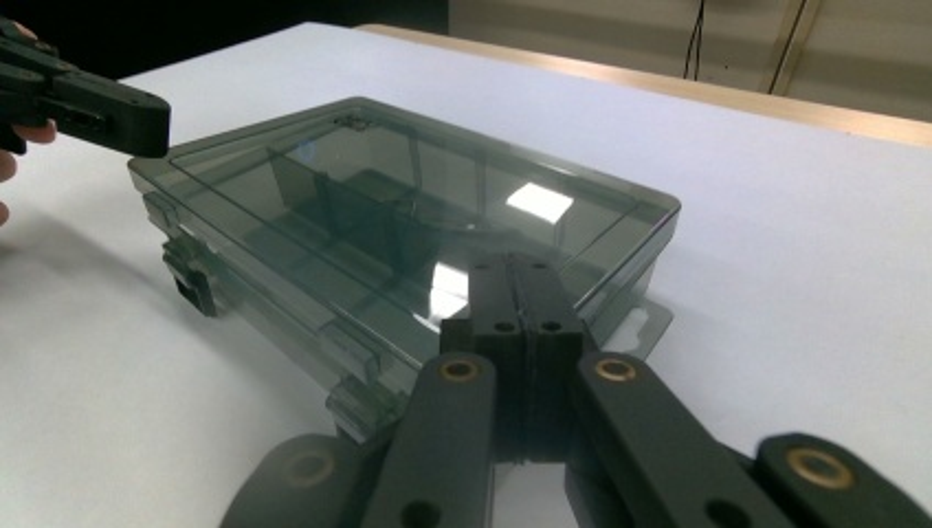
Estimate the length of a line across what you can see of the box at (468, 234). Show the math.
Actual size ≈ 19.7 cm
Edges: (203, 312), (638, 185)
Apparent size = √((638 - 203)² + (312 - 185)²) = 453 px
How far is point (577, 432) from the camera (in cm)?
7.7
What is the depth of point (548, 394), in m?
0.079
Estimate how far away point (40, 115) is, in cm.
18.8
